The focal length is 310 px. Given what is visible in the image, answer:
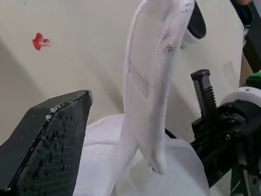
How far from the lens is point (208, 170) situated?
22.4cm

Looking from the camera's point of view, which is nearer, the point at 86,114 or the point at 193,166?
the point at 86,114

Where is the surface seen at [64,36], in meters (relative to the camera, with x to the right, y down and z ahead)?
(-0.047, -0.045, 0.225)

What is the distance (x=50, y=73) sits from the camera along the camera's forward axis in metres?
0.205

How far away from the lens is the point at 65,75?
214 mm

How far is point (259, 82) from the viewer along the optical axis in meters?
0.264

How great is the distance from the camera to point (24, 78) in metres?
0.189

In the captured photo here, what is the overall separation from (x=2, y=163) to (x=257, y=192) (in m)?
0.219

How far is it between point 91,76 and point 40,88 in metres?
0.048

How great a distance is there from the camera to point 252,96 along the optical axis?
24.0 centimetres

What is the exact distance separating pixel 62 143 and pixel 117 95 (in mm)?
171

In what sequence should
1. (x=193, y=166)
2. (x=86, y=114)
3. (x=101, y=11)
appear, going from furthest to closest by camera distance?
1. (x=101, y=11)
2. (x=193, y=166)
3. (x=86, y=114)

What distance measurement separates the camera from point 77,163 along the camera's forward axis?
0.309 feet

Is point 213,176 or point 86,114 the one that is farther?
point 213,176

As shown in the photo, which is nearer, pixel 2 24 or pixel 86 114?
pixel 86 114

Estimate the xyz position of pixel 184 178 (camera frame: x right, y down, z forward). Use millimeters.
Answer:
(30, 44, 167)

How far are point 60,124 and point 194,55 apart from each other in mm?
341

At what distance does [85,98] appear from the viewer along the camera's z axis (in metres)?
0.100

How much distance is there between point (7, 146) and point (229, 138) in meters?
0.182

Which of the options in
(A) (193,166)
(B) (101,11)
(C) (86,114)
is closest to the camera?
(C) (86,114)

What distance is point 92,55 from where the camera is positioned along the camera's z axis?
243 millimetres

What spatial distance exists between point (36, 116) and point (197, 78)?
7.00 inches

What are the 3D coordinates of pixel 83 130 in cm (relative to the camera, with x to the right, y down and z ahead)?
(-1.5, 1.0, 10.1)
